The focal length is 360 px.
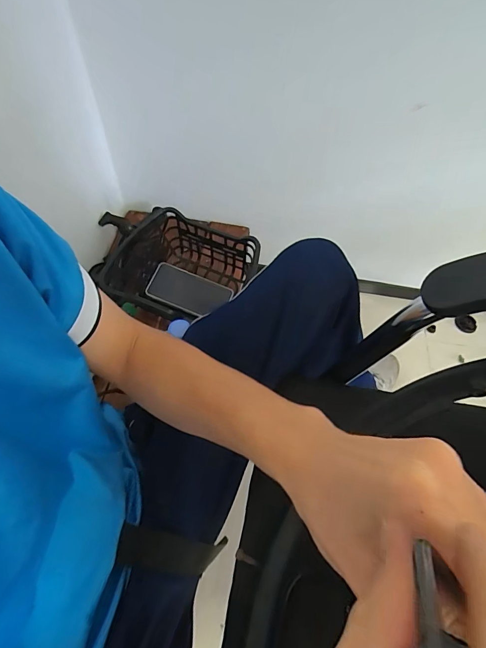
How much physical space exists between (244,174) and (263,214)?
0.394ft

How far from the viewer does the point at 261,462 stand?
9.32 inches

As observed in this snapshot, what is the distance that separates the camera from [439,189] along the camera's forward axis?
0.617 m

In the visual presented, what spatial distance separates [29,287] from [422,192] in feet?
2.071

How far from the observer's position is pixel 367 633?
0.110m

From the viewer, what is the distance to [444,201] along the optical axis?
0.649 metres

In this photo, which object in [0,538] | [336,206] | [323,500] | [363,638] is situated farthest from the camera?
[336,206]

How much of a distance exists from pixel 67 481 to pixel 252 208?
0.598 m

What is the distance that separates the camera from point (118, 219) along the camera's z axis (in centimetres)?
75.0

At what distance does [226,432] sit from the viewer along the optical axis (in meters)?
0.262

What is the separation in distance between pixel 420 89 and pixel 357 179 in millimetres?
251

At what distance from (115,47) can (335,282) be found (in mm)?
514

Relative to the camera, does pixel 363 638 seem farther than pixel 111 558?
No

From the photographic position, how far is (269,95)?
1.454ft

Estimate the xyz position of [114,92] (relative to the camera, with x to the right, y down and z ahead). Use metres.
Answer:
(-0.233, -0.419, 0.636)

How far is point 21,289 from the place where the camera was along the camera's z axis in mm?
240

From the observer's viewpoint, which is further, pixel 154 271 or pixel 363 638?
pixel 154 271

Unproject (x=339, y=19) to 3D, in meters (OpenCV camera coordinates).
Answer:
(0.066, -0.208, 0.237)

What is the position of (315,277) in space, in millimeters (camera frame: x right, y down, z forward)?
(92, -59, 456)

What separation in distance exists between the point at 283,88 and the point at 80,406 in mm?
407

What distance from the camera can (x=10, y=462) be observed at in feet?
0.826

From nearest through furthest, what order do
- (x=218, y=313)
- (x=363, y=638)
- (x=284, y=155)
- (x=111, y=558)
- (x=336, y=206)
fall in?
(x=363, y=638), (x=111, y=558), (x=218, y=313), (x=284, y=155), (x=336, y=206)

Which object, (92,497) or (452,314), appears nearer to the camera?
(452,314)
